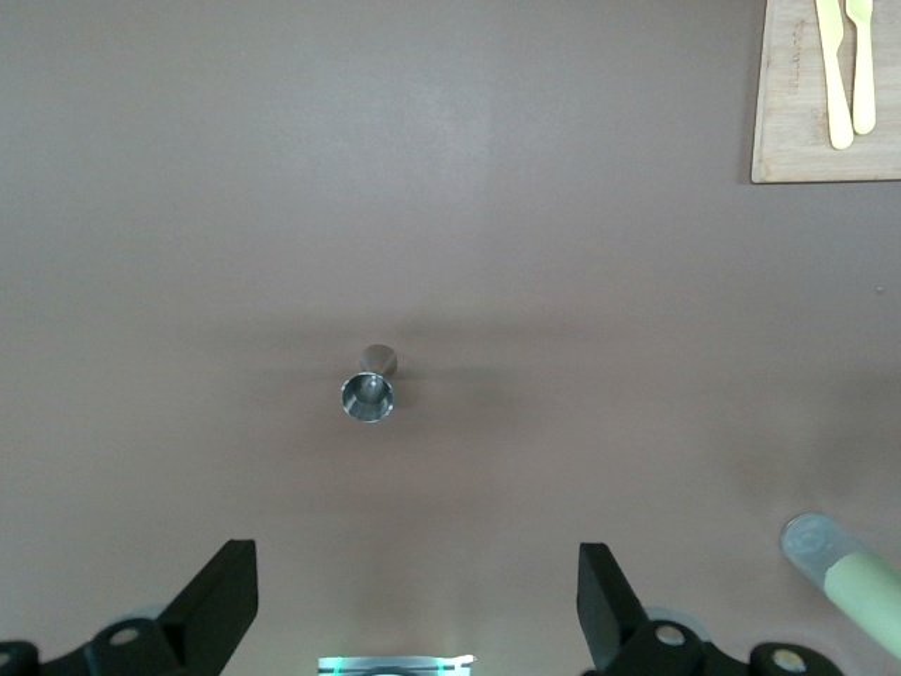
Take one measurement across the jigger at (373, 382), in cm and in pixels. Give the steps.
Real span ~ 4.2 cm
Edge pixels: (347, 381), (390, 384)
Span in the image = sqrt((390 - 347)**2 + (384 - 381)**2) = 43 px
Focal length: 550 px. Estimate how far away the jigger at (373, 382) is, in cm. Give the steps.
Distance from the camera = focal length * real span / span in the image = 550 * 4.2 / 43 = 53.7 cm
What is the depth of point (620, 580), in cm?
13.0
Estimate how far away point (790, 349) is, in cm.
63.0
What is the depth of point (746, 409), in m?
0.646
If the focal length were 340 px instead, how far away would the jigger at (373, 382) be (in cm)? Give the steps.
Distance from the camera = focal length * real span / span in the image = 340 * 4.2 / 43 = 33.2 cm
